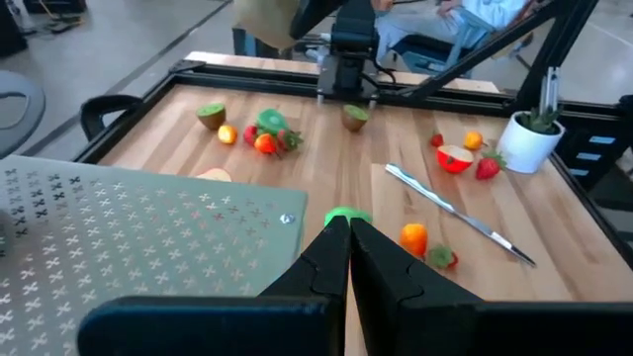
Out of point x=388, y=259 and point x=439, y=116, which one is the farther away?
point x=439, y=116
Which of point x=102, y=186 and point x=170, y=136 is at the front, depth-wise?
point x=102, y=186
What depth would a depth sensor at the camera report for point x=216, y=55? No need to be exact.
approx. 31 inches
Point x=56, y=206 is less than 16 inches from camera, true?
yes
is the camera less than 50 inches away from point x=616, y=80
no
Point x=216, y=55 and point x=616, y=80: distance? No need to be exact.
approx. 141 inches
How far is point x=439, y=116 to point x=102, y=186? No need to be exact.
approx. 23 inches
